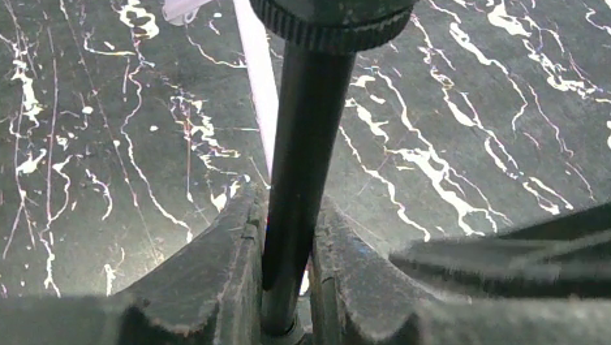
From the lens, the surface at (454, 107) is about 43.3 centimeters away.
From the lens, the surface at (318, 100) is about 8.2 centimeters away.
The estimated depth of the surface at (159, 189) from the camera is 36.1 centimeters.
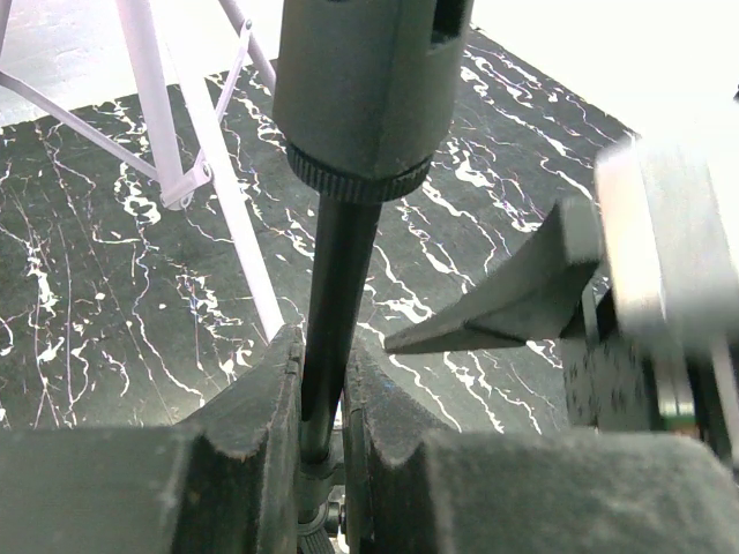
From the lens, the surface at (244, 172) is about 47.4 centimeters away.
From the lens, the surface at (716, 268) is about 8.5 centimeters away.
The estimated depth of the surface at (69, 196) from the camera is 42.3 centimeters.
